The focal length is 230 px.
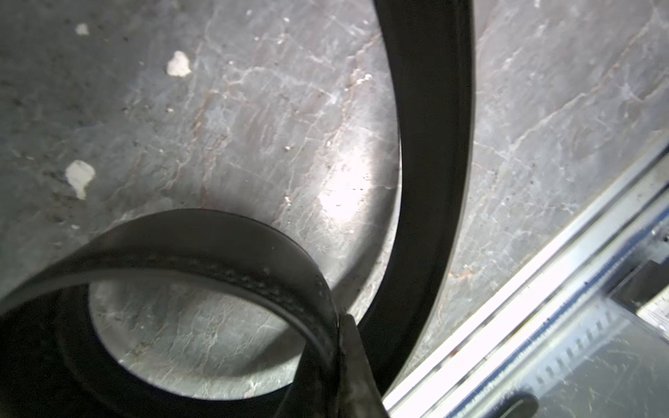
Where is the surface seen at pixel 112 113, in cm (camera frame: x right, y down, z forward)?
(-7.6, -2.9, 8.0)

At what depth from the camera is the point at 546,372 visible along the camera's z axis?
0.629 feet

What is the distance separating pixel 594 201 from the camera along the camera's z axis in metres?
0.157

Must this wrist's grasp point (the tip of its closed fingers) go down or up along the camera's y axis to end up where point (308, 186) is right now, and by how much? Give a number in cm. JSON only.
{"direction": "up", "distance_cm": 5.7}

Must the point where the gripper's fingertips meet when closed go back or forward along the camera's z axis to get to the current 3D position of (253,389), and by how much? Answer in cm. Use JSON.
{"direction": "forward", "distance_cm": 2.9}

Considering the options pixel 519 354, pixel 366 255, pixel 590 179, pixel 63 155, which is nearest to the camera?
pixel 63 155

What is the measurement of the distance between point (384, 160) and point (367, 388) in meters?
0.082

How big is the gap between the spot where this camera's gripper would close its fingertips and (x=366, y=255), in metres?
0.039

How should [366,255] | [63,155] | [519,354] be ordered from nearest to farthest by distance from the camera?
[63,155], [366,255], [519,354]

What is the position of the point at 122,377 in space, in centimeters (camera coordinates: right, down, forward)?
(-9.4, 7.3, 10.4)

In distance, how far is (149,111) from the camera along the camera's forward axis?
83 mm

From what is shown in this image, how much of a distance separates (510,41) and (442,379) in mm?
195

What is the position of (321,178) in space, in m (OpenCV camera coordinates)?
(-0.005, -0.010, 0.104)

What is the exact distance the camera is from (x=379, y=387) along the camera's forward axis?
0.119 meters

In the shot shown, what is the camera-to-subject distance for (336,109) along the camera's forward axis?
9.9 centimetres

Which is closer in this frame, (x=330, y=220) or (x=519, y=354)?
(x=330, y=220)

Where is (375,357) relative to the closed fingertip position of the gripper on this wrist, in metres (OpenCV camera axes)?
(0.021, 0.024, 0.025)

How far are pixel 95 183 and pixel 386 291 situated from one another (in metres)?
0.129

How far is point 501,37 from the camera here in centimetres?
11.0

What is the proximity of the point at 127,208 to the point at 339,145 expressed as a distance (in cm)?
8.6

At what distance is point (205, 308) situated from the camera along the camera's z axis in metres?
0.106

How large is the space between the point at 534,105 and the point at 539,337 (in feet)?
0.535

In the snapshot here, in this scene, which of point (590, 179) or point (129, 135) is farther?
point (590, 179)

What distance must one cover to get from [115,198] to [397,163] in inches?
4.54

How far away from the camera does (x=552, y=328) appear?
0.588ft

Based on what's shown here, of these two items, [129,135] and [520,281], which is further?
[520,281]

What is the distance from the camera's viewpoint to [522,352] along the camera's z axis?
178 millimetres
